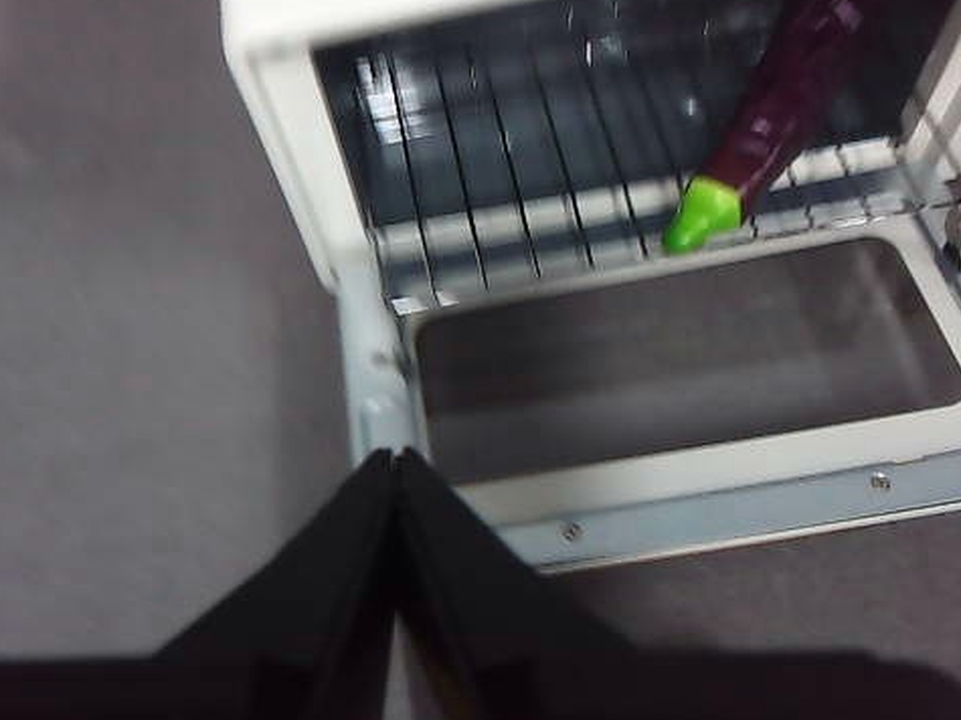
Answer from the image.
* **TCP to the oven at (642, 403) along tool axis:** 29.1 cm
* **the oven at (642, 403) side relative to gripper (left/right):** Right
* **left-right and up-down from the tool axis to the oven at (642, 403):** Right by 11.8 cm; down by 13.3 cm
